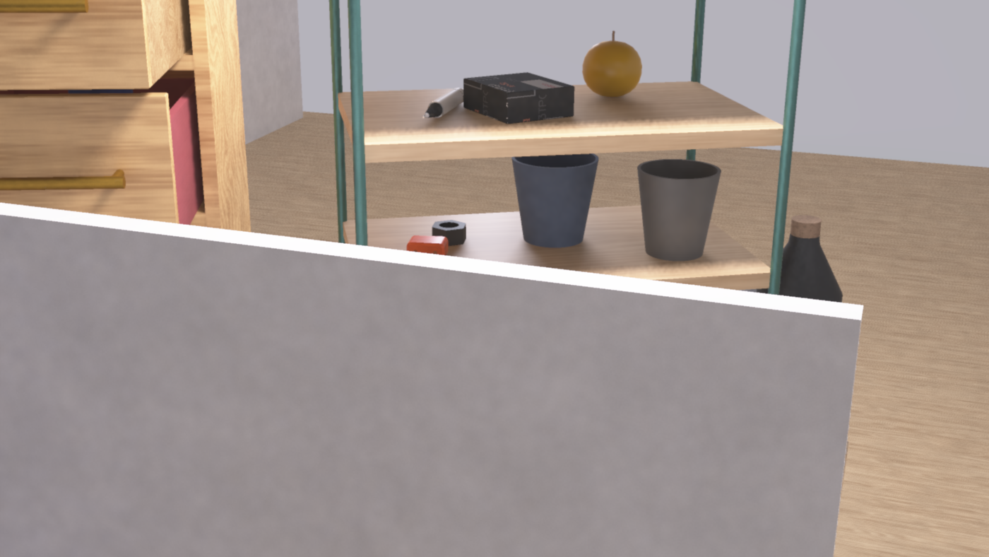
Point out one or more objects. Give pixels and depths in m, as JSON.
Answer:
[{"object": "box", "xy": [518, 97], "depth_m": 1.088}, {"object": "nut", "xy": [450, 231], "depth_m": 1.192}]

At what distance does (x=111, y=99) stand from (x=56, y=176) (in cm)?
8.6

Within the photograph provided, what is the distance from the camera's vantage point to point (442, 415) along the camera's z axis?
649 mm

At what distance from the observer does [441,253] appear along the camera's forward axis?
1.147 meters

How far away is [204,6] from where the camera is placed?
3.660 feet

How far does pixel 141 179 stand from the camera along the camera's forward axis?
3.447 ft

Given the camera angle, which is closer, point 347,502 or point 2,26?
point 347,502

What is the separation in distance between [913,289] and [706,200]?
288.8cm

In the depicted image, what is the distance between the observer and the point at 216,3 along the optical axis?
1189mm

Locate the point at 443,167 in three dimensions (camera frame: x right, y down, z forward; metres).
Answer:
(-0.224, -0.483, 5.213)

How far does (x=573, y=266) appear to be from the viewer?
1.142 meters

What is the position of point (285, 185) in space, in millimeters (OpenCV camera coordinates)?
(-862, -383, 4921)

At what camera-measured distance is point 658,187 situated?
3.705ft

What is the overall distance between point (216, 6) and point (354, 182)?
300mm

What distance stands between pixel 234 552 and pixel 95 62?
437mm

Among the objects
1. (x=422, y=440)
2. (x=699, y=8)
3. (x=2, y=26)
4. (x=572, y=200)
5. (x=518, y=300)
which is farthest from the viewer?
(x=699, y=8)

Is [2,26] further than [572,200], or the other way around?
[572,200]

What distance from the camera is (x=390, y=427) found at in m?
0.663
